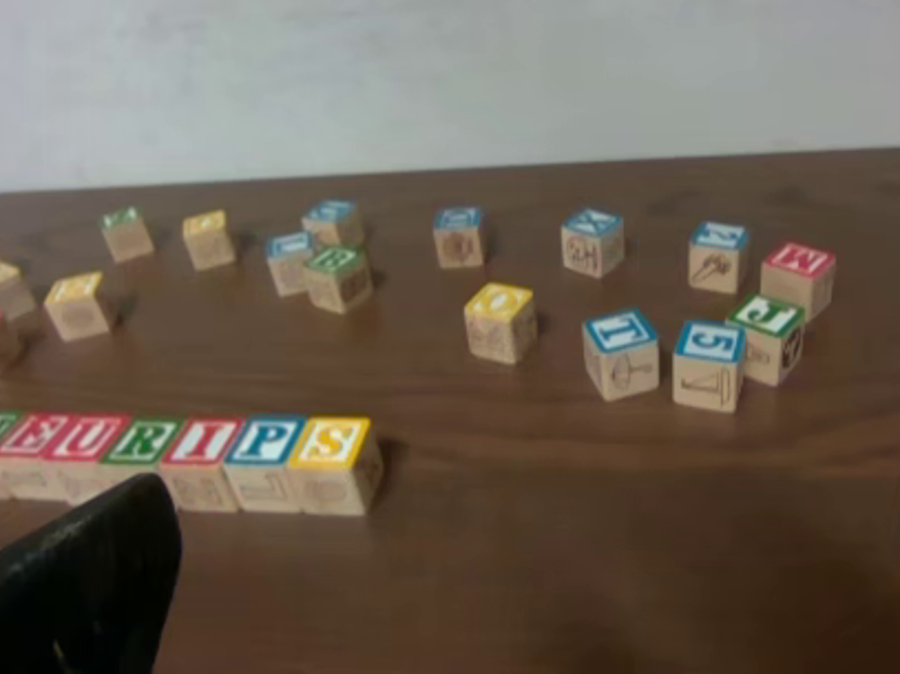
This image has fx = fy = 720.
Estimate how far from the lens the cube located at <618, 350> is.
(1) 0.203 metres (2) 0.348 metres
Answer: 2
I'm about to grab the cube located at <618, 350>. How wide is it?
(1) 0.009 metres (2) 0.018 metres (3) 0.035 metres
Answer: 3
